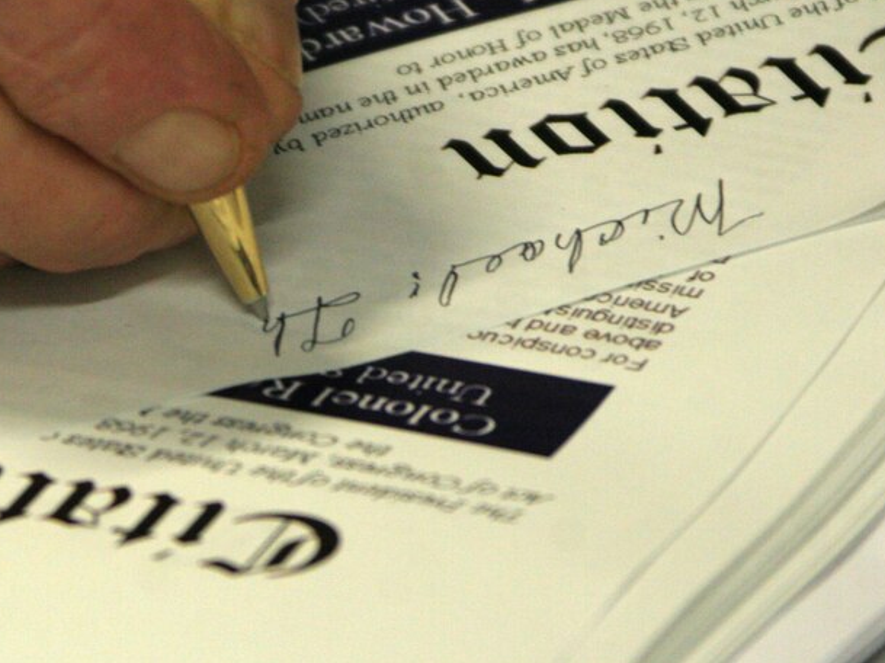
camera depth of the gold pen barrel:
14in
